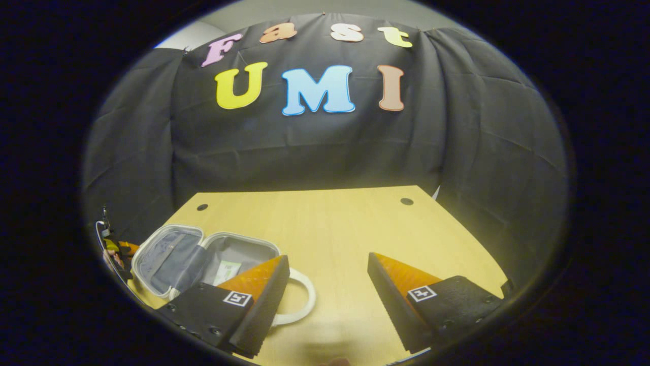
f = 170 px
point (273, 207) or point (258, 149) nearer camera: point (273, 207)
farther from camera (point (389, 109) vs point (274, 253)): point (389, 109)
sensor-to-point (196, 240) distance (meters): 0.320
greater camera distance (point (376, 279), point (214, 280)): point (214, 280)
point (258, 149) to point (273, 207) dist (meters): 0.364
